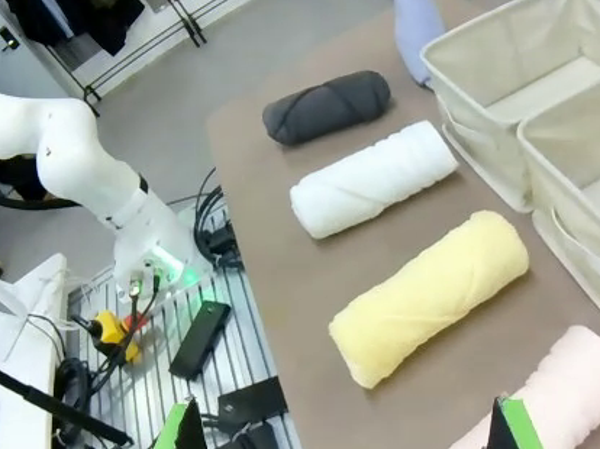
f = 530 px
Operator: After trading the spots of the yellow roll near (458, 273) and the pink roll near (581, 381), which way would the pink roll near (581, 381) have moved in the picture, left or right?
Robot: Left.
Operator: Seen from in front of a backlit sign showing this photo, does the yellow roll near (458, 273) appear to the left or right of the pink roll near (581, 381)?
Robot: Left.
